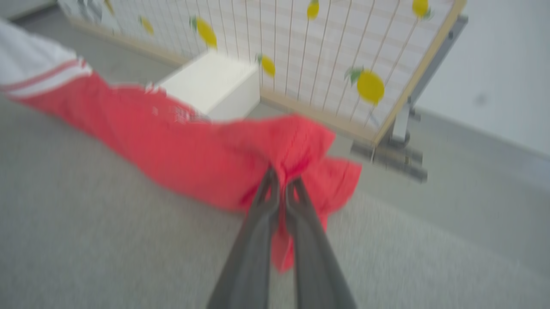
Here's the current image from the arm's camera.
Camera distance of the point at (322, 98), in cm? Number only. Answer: 71.8
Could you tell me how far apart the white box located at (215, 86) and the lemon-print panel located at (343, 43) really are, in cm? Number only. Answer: 40.5
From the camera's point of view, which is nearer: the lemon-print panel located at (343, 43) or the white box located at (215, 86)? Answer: lemon-print panel
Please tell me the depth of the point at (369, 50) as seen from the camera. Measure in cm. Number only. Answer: 54.1
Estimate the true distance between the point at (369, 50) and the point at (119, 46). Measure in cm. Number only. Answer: 125.4
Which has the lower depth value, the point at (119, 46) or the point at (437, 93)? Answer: point at (437, 93)
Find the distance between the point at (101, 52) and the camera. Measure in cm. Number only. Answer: 107.0
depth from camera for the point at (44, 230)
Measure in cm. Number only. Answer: 17.6
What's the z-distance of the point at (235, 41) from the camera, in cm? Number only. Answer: 72.7
